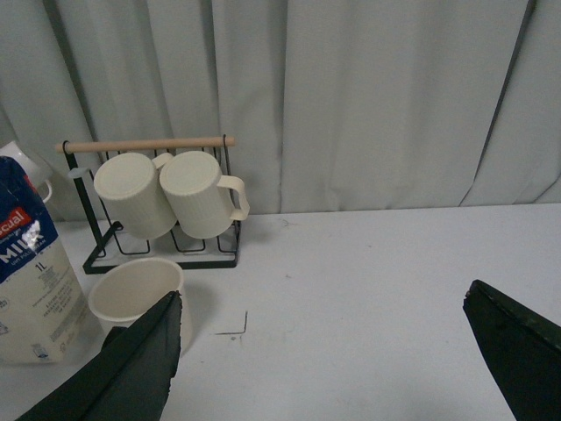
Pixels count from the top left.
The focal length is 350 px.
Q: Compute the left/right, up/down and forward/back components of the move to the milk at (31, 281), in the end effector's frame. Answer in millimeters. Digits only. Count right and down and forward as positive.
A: -224, 129, 153
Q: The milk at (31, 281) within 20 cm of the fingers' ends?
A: Nope
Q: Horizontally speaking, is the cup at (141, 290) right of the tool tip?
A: Nope
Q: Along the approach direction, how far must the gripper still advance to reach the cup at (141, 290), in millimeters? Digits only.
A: 232
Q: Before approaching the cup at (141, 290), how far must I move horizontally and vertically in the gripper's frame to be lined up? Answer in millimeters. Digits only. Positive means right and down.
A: -172, 212
